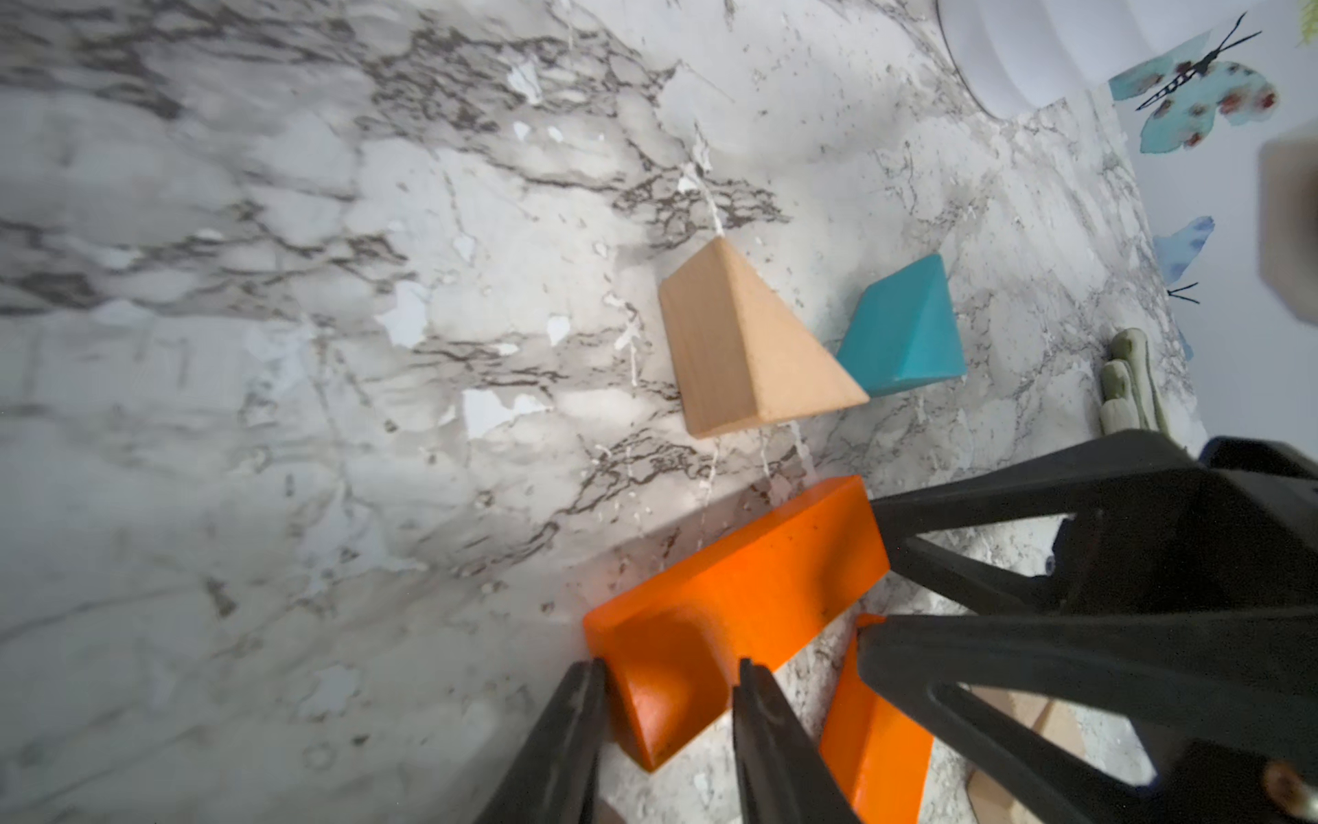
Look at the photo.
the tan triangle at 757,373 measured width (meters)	0.048
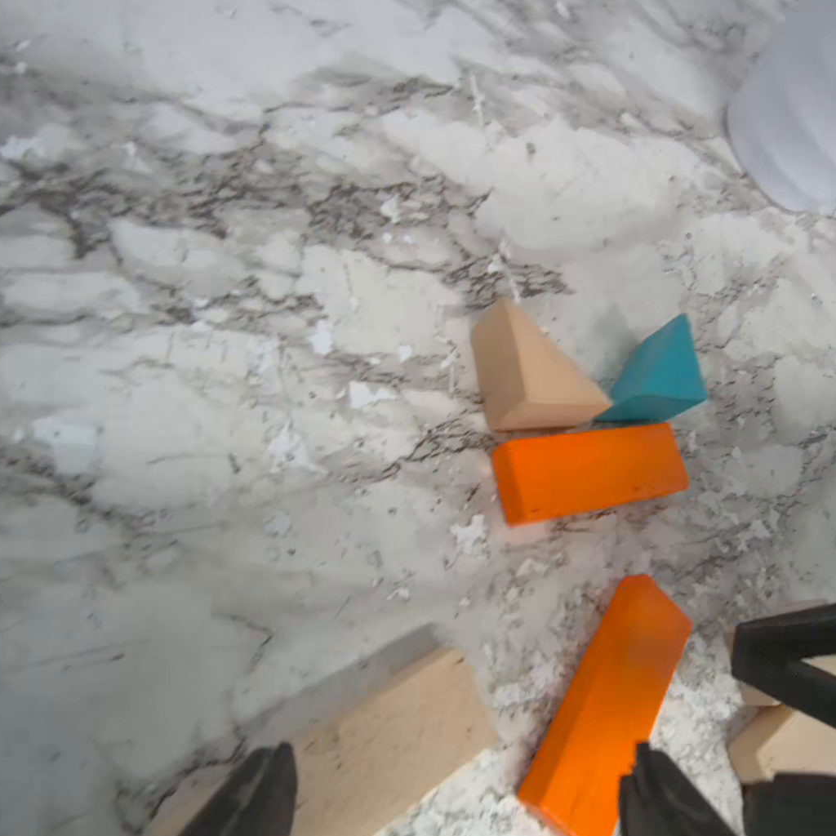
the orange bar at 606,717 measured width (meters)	0.033
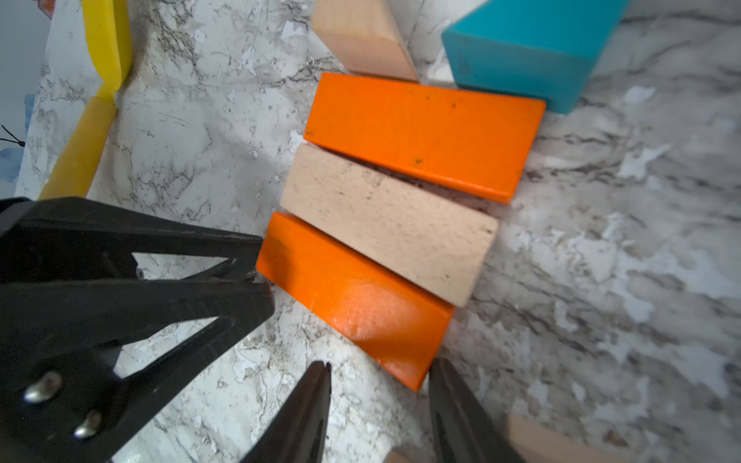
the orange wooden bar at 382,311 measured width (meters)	0.028
